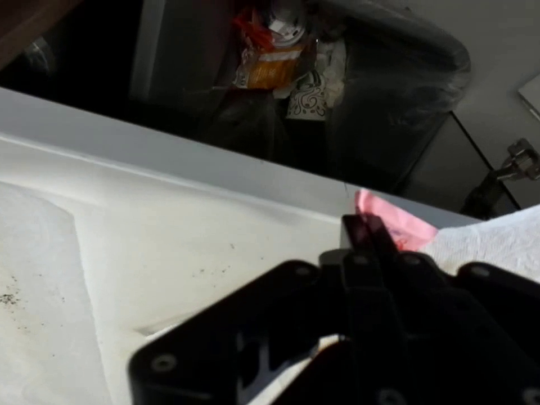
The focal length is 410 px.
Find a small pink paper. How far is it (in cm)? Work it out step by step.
Position in the image: (404, 223)
Edges: (355, 204), (427, 244)
Size in the image = √((427 - 355)² + (244 - 204)²) = 82 px
Real size ≈ 3.6 cm
Distance from the camera = focal length × real size / size in the image = 410 × 3.6 / 82 = 18.0 cm
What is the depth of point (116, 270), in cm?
24.9
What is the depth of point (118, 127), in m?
0.219
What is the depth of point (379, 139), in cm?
59.3
